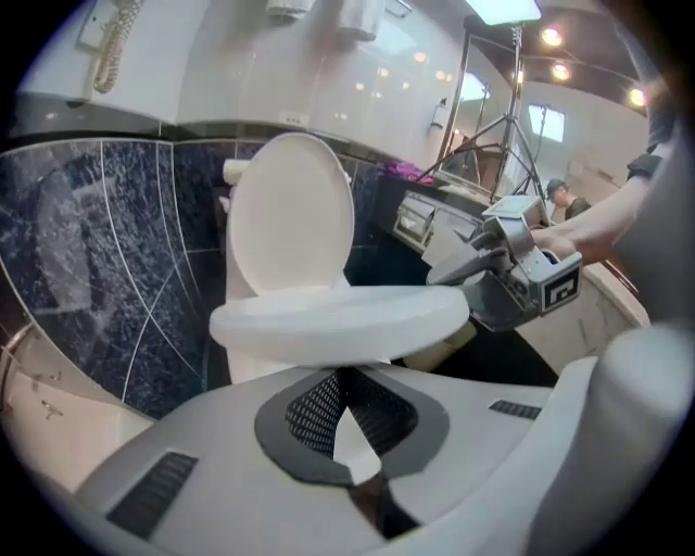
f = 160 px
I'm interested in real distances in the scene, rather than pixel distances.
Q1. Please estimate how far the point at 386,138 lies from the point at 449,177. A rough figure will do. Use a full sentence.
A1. The point at 449,177 lies at a distance from the point at 386,138 of about 443mm.

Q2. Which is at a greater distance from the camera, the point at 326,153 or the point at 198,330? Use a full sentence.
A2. For the point at 326,153 versus the point at 198,330, the deeper object is the point at 198,330.

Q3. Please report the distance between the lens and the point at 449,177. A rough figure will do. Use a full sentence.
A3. The distance from the camera to the point at 449,177 comes out to 749mm.

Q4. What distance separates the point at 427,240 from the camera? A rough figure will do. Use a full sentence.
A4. The range from the camera to the point at 427,240 is 518mm.

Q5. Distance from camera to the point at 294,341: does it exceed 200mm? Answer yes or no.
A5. No

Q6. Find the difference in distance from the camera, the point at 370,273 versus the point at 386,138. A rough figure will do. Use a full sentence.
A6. From the camera, the point at 370,273 is more distant than the point at 386,138 by 462mm.

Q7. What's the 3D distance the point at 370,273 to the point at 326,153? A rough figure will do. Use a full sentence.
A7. The distance of the point at 370,273 from the point at 326,153 is about 757mm.

